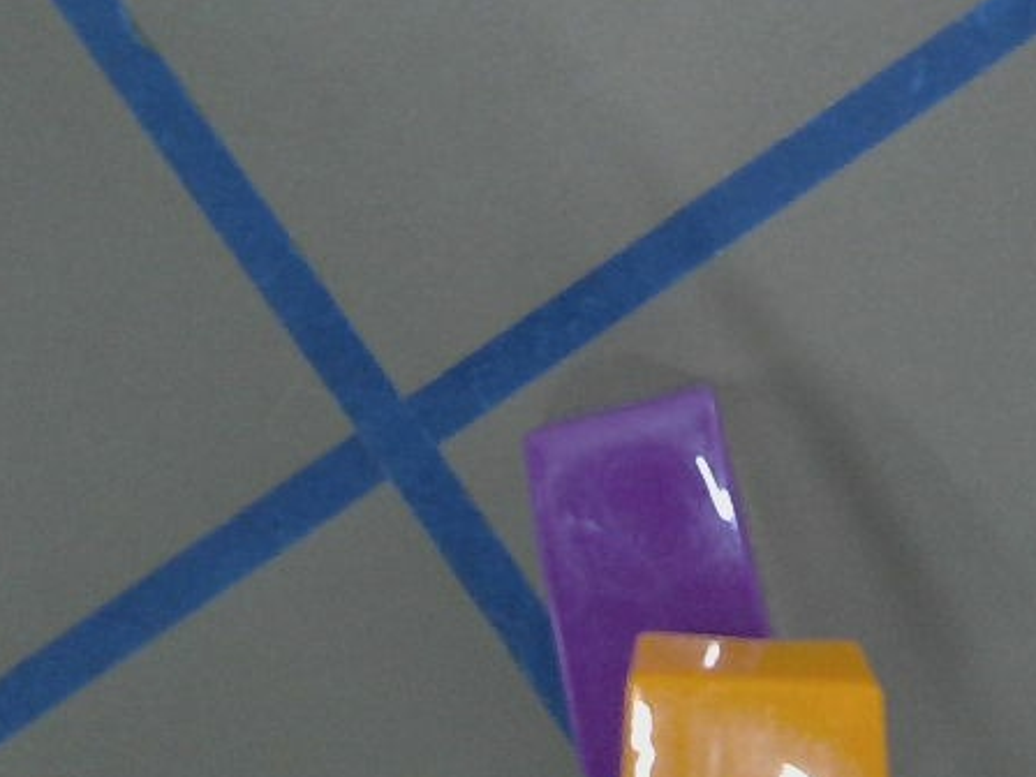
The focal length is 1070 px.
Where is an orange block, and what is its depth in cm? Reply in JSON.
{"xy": [755, 736], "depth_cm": 13.0}
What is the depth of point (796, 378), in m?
0.183
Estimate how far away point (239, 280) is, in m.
0.185
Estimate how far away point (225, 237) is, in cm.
18.5
